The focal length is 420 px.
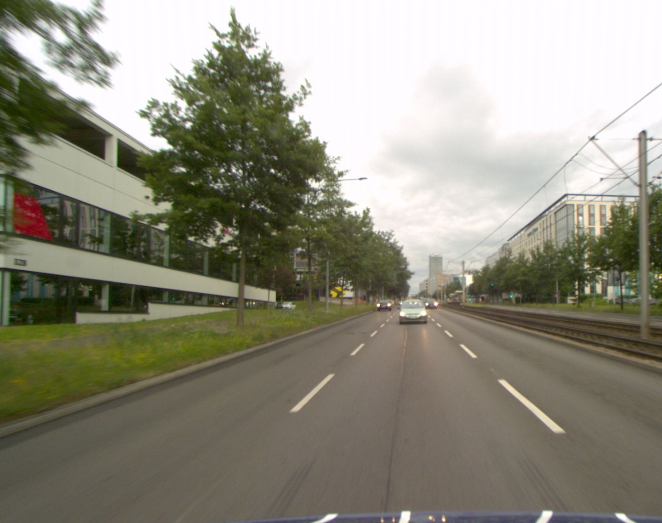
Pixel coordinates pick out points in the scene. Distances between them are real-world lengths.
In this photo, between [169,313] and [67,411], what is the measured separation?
2622cm

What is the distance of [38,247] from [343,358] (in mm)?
17267

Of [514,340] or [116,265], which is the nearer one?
[514,340]

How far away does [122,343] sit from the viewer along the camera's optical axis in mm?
12046

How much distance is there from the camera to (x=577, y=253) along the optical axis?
2140 inches

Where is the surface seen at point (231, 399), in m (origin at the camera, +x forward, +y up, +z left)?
(7.69, -2.47, 1.69)

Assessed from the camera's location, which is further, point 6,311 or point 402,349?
point 6,311

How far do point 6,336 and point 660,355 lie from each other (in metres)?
21.4

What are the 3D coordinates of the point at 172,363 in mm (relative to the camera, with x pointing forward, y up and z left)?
(10561, -2458, 3604)

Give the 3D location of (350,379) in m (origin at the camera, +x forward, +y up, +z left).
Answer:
(8.78, -2.52, -0.49)

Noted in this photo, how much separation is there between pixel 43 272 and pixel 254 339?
42.8 feet

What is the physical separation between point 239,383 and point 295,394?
1.90 metres

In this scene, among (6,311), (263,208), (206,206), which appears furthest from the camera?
(6,311)

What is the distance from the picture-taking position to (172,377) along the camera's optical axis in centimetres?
946

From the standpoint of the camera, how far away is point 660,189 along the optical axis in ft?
113

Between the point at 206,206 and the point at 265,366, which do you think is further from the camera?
the point at 206,206

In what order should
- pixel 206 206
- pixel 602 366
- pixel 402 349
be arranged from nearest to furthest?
pixel 602 366
pixel 402 349
pixel 206 206

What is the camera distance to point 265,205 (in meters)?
17.8

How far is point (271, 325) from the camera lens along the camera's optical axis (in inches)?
837

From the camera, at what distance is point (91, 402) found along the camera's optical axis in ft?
24.4

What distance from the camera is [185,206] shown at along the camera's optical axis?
1591 centimetres

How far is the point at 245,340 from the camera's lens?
15102 mm

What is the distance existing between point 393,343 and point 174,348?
718 cm
